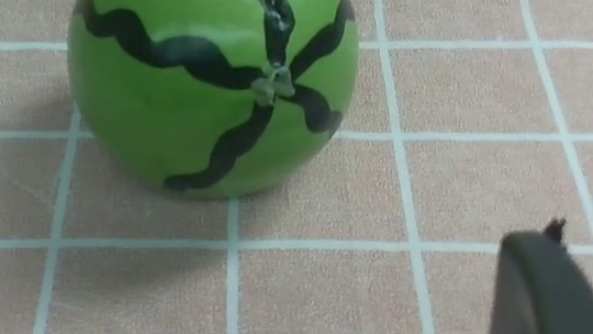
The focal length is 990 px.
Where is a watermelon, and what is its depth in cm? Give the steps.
Location: (214, 31)
Edge pixels: (67, 52), (357, 52)
Size in the image = 357 - 67 = 290 px
Actual size ≈ 7.2 cm
Depth = focal length * actual size / size in the image = 990 * 7.2 / 290 = 24.6 cm
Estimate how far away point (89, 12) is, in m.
0.243
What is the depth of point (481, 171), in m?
0.280
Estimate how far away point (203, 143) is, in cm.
23.2
